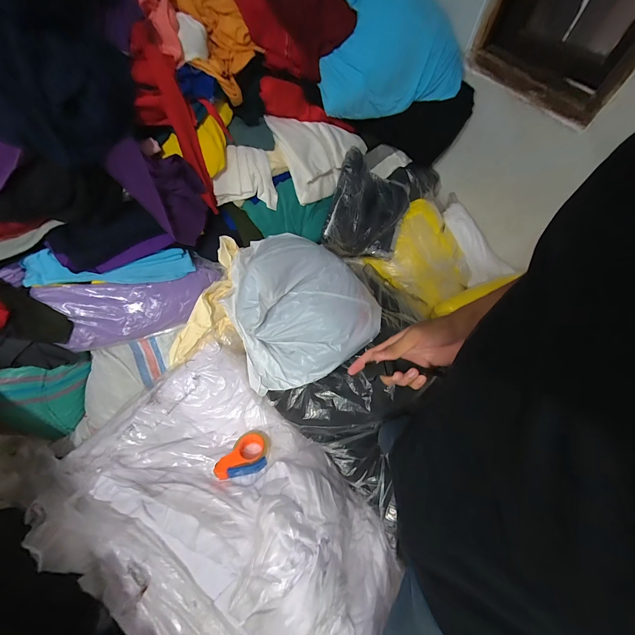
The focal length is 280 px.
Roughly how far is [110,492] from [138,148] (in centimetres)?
91.9

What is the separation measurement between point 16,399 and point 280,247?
86.5 centimetres

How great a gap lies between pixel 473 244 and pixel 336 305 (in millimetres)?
719

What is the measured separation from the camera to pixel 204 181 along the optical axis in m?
0.826

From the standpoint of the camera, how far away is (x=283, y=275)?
0.871 meters

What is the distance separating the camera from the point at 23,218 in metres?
0.634

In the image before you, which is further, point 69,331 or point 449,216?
point 449,216

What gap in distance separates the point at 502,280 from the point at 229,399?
1.088 meters

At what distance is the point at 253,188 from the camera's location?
0.906m

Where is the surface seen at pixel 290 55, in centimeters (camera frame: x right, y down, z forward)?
(-7.8, -74.1, 79.7)

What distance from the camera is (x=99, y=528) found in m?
0.718

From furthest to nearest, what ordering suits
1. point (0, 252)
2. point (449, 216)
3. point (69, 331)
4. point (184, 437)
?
point (449, 216), point (184, 437), point (69, 331), point (0, 252)

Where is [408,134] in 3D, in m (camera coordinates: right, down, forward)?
(0.331, -0.665, 1.022)

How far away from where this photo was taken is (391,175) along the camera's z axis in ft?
3.832

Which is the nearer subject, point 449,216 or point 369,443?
point 369,443

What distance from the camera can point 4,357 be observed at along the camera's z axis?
708 mm

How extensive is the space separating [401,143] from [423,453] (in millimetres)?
1079

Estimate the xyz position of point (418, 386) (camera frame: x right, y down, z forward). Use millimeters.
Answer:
(154, 105, 428)

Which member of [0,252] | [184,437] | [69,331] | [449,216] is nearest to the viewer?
[0,252]

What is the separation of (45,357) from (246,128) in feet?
2.811

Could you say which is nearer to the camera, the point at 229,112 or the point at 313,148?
the point at 229,112

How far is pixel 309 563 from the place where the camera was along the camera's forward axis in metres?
0.700

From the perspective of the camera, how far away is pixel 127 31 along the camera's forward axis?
57.0 centimetres
